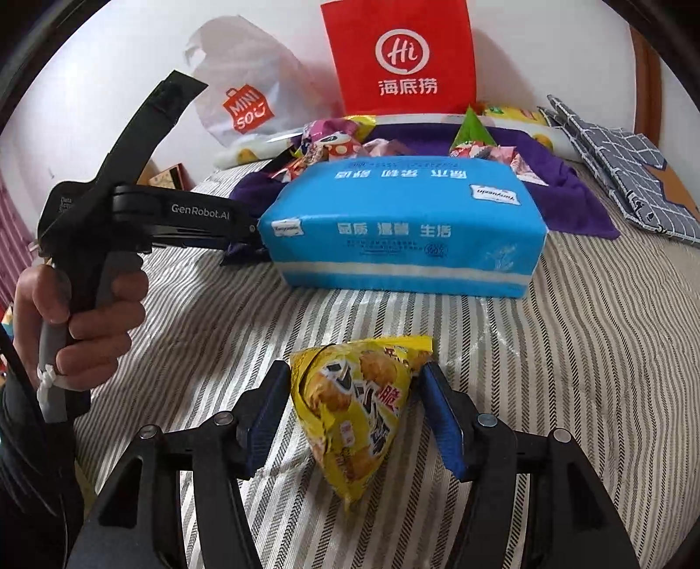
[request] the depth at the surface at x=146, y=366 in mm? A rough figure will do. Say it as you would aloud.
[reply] one hundred fifty-four millimetres
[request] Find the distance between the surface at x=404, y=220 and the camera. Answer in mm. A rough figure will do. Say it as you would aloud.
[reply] one hundred twenty-one millimetres
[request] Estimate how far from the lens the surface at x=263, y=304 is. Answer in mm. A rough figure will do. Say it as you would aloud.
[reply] one hundred seventy-three millimetres
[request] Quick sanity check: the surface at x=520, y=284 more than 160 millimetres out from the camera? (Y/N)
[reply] N
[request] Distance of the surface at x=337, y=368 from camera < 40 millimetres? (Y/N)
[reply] N
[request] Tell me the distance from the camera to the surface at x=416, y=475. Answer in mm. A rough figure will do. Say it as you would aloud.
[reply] ninety-three millimetres
